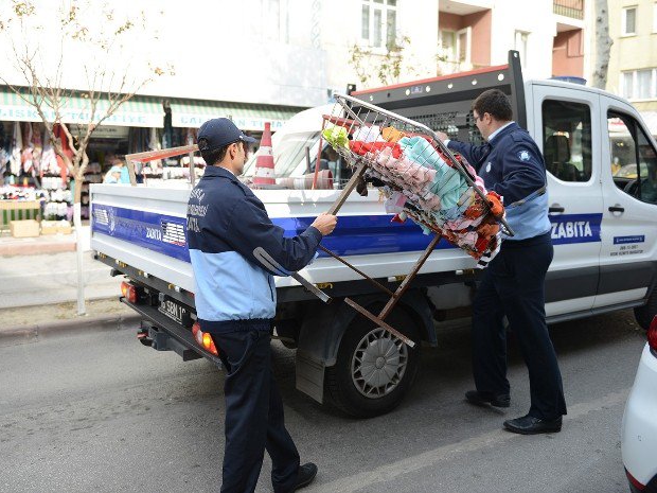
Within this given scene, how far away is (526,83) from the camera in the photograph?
4.84 meters

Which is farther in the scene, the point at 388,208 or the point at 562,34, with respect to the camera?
the point at 562,34

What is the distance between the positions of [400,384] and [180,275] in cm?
167

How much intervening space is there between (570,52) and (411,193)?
26496 mm

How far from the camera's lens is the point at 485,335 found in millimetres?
4468

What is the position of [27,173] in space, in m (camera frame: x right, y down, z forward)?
(-6.84, -1.66, 14.72)

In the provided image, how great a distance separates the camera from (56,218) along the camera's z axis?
48.0ft

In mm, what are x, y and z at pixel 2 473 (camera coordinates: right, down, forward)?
(-1863, 1297, 3711)

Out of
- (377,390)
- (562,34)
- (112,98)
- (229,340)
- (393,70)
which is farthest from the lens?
(562,34)

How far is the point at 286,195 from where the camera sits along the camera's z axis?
3.63 m

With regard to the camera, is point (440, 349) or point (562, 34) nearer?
point (440, 349)

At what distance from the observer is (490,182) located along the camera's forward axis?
414cm

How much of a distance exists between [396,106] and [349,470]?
323 centimetres

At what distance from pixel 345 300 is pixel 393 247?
21.1 inches

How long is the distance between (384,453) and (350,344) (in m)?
0.69

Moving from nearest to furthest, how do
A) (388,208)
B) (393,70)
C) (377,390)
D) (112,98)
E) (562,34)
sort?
1. (388,208)
2. (377,390)
3. (112,98)
4. (393,70)
5. (562,34)

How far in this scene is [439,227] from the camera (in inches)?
143

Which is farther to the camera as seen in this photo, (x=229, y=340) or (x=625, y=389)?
(x=625, y=389)

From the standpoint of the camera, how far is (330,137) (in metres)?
3.39

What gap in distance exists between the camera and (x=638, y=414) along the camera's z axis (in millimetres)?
2714

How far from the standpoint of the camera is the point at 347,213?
3886 millimetres

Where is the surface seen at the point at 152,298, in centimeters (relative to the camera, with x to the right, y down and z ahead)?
(-133, 39, 487)

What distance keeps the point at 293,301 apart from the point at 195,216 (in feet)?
3.47
